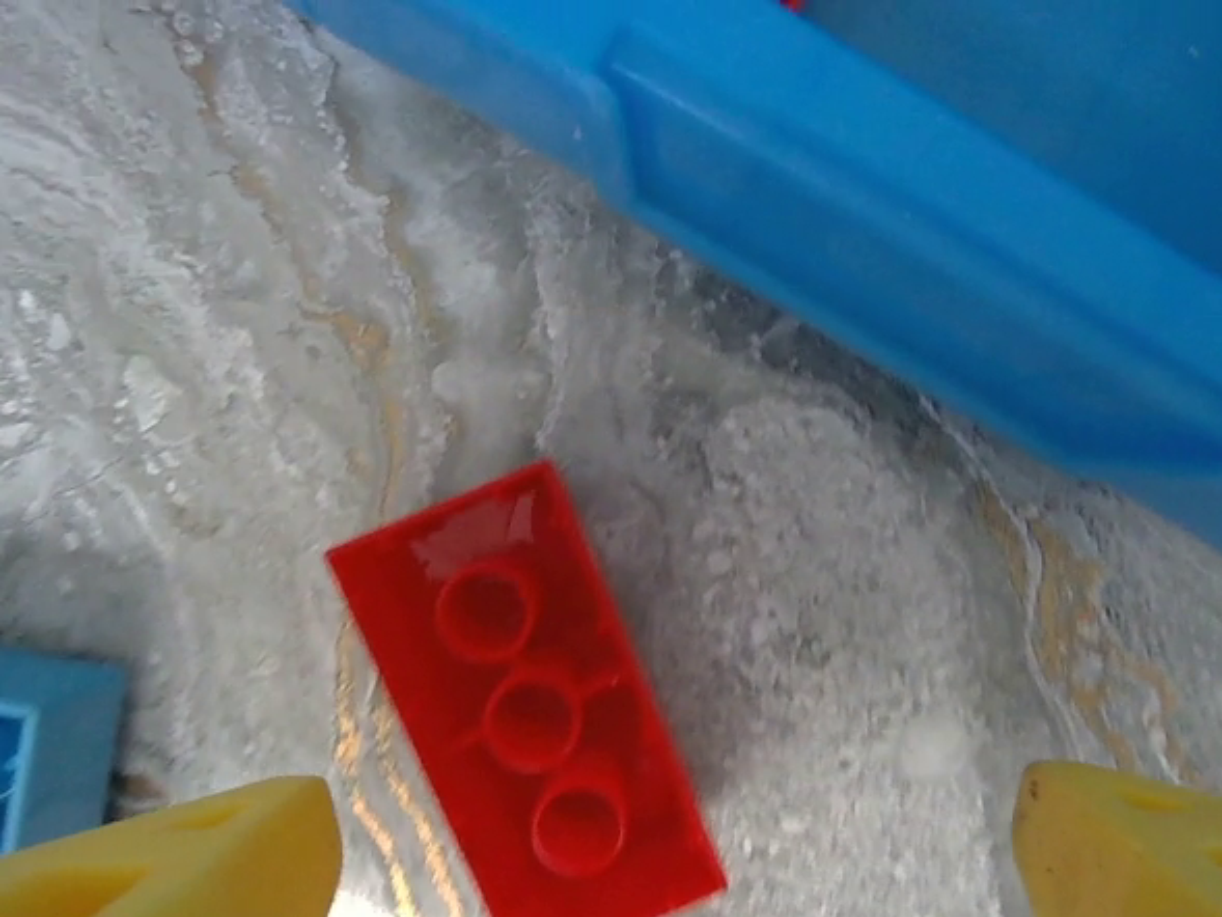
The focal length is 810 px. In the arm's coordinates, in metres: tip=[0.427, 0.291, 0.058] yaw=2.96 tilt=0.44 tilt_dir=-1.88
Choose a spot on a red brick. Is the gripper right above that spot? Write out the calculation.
Red brick: at (530, 735)
Going straight down, the gripper lands at: (667, 759)
Gap right in the image ≈ -0.019 m
Gap up in the image ≈ 0.003 m
Image right, in the arm's axes = (cos(yaw), sin(yaw)) = (cos(2.96), sin(2.96)) = (-0.984, 0.181)
Image up, in the arm's axes = (-sin(yaw), cos(yaw)) = (-0.181, -0.984)
Move = gap right * image right + gap up * image up = -0.019 * (-0.984, 0.181) + 0.003 * (-0.181, -0.984) = (0.018, -0.006) m
New position = tip + move = (0.427, 0.291) + (0.018, -0.006) = (0.445, 0.285) m
Length of the move = sqrt(0.018^2 + (-0.006)^2) = 0.019 m
Lined up (within 0.02 m)? 0.019 < 0.02, so yes
